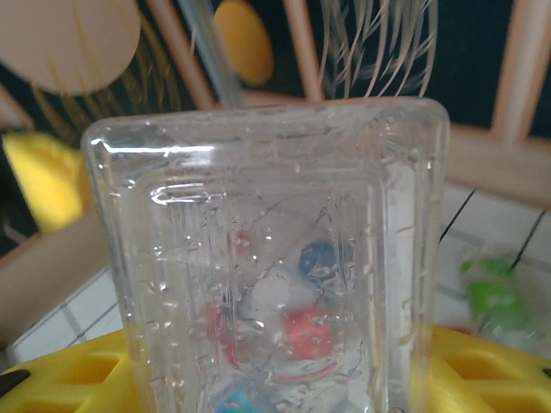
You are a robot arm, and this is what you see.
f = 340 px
Along the viewing direction, how far away is the spot at pixel (305, 365)?
Answer:
6.7 cm
the depth at the spot at pixel (484, 366)?
Answer:
6.9 cm
Camera-to-spot at pixel (308, 235) range?
Answer:
6.3 cm
Order the spot at pixel (89, 379) and the spot at pixel (438, 292) by distance to the camera: which is closest?
Answer:
the spot at pixel (89, 379)
How far is the spot at pixel (426, 129) from me, looking through this camera?
Answer:
6.1 cm
Need depth of the spot at pixel (306, 273) from the camera.
Answer:
6.4 cm
Any idea how far the spot at pixel (308, 235) is from the spot at pixel (438, 292)?
Answer:
47.1 cm
